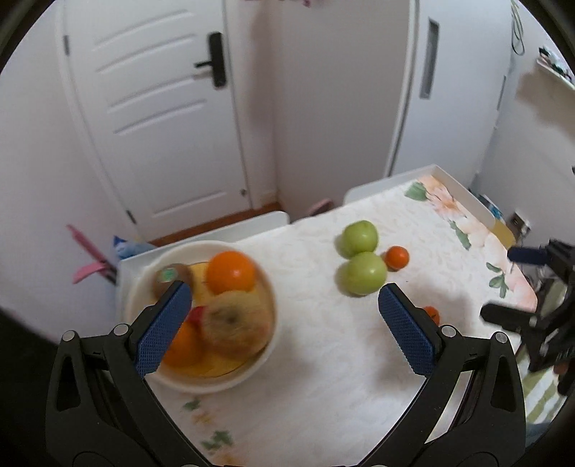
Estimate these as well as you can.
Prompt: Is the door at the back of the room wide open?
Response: No, the door at the back is closed.

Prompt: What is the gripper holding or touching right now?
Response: The gripper isn't holding anything, and its blue-tipped fingers are apart.

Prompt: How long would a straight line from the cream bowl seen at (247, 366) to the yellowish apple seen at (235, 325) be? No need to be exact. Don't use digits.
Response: Fifty-four millimetres

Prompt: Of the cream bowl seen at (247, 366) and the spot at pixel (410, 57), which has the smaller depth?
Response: The cream bowl seen at (247, 366)

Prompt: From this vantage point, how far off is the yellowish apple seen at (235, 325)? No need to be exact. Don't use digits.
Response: One hundred seventy-seven millimetres

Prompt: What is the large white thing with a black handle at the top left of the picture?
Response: A door

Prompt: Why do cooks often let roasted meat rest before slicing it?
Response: Resting helps the meat keep more of its juices when it is cut.

